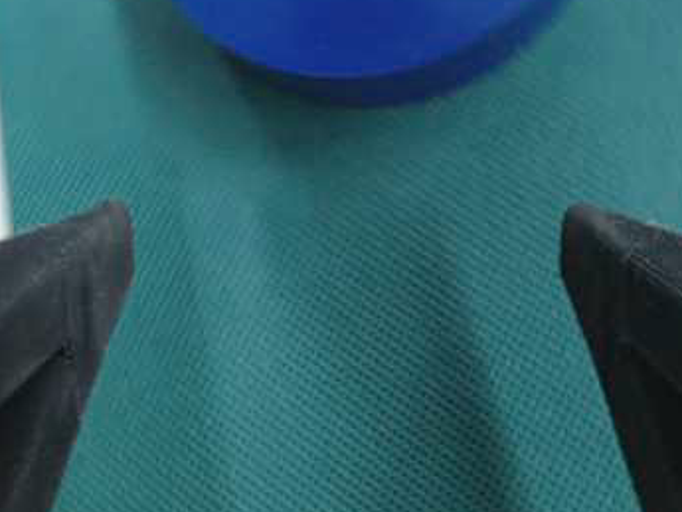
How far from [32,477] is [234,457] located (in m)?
0.066

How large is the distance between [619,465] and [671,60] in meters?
0.062

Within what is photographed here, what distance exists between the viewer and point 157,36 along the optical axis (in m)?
0.213

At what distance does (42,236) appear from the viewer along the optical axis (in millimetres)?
144

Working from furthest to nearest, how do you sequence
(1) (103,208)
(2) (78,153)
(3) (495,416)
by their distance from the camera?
(2) (78,153), (3) (495,416), (1) (103,208)

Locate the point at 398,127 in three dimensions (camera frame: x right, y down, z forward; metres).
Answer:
(0.009, -0.021, 0.201)

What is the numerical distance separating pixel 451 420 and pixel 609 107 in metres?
0.054

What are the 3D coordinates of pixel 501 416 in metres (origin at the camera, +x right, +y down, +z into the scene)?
(0.024, 0.024, 0.190)

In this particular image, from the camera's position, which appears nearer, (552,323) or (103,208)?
(103,208)

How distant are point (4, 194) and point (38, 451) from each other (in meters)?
0.087

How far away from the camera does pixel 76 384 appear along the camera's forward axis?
147mm

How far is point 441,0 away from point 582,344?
55mm

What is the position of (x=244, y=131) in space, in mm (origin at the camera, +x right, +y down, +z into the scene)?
(-16, -21, 207)

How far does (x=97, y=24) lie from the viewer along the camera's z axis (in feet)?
0.708

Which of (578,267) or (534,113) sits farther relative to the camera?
(534,113)

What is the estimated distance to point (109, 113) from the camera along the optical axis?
0.212 metres

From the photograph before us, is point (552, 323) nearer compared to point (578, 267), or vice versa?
point (578, 267)

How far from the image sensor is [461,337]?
0.635ft

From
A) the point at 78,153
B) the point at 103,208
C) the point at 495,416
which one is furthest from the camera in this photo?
the point at 78,153

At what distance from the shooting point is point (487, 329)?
19.3 cm

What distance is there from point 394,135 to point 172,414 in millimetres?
57

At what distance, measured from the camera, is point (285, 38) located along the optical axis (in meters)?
0.189

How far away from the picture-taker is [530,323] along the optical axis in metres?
0.191
